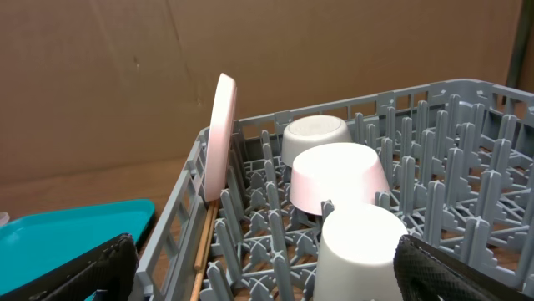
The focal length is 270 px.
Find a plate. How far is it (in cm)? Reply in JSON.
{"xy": [222, 137], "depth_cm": 31.0}
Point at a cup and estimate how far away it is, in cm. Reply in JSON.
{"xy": [366, 250], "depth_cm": 17.3}
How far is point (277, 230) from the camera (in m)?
0.266
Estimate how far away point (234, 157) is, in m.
0.403
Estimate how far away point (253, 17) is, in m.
0.526
